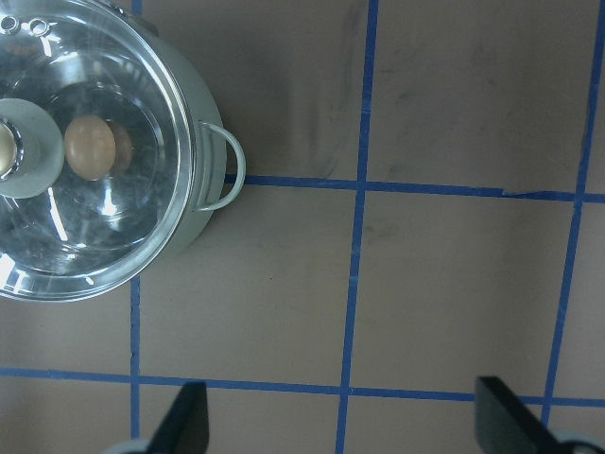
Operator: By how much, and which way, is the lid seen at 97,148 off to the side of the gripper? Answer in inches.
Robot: Left 7.7in.
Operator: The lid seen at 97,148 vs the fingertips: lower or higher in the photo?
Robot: Higher.
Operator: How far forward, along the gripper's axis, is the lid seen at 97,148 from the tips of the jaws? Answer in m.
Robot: 0.239m.
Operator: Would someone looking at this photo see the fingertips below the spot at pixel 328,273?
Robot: Yes.
